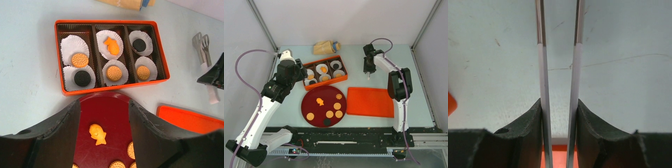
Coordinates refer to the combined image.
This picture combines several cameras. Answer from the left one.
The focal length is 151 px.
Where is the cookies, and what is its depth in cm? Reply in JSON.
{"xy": [97, 134], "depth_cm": 40.0}
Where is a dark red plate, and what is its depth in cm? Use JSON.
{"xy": [110, 117], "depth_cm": 43.5}
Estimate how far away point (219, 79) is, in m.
0.41
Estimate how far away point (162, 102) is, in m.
0.50
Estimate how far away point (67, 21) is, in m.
0.41
